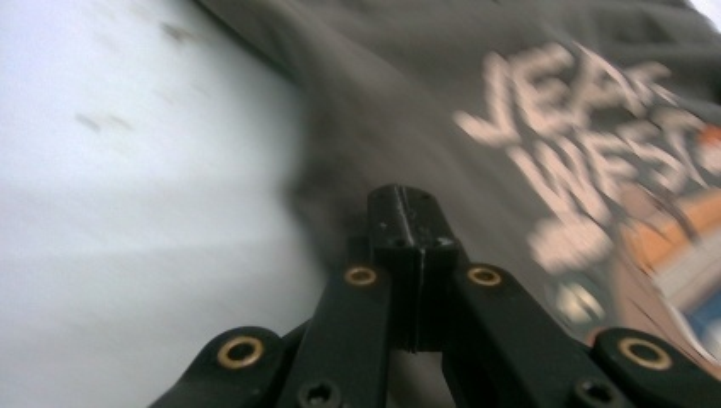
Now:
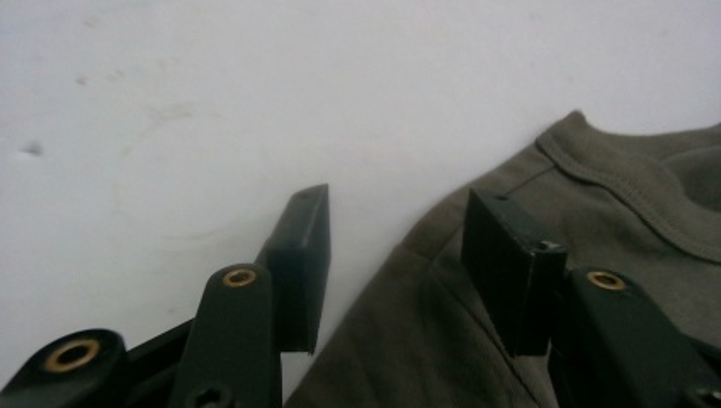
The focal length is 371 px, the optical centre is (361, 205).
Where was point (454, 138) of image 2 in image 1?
out of view
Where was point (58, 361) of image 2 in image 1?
on the gripper
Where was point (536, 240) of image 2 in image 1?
on the gripper
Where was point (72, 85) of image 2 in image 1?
out of view
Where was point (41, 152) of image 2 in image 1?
out of view
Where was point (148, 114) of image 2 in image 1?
out of view
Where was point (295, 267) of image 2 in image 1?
on the gripper
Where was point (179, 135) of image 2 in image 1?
out of view
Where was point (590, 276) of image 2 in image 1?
on the gripper
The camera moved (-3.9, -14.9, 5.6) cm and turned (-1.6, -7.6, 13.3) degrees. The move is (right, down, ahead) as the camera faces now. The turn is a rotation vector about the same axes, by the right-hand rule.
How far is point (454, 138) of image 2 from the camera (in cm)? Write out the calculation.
Match in image 1: out of view, so can't triangulate
Depth by eye ≈ 14.3 cm
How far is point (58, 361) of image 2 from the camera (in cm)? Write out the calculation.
Match in image 1: it moves with the camera, so can't triangulate
Depth by eye ≈ 5.2 cm
